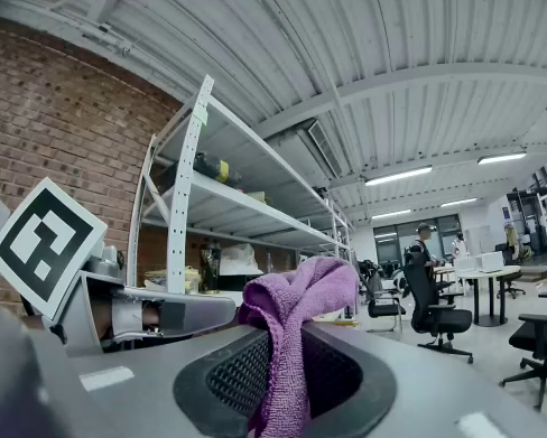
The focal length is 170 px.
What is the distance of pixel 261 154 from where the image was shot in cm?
104.9

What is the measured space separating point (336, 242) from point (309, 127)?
1.40 meters

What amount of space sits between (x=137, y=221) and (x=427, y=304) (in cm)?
236.7

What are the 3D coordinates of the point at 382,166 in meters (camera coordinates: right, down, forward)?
(2.013, -1.026, 2.772)

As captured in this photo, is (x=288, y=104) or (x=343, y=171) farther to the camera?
(x=343, y=171)

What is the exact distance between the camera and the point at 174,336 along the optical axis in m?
0.10

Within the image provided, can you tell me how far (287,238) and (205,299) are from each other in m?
1.45

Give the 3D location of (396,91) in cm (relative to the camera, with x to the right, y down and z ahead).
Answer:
(131.2, -146.1, 139.2)

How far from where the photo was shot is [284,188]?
1501 millimetres

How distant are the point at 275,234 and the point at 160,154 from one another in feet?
3.32

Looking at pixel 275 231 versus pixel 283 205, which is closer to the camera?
pixel 275 231

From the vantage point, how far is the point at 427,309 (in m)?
1.05

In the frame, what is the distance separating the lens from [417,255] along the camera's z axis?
137.1 centimetres

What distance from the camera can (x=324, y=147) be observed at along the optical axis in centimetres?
205.3

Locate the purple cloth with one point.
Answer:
(295, 292)

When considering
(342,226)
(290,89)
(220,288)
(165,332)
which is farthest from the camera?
(342,226)

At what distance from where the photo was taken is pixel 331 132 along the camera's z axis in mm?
2155

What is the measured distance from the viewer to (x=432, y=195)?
337.8 centimetres
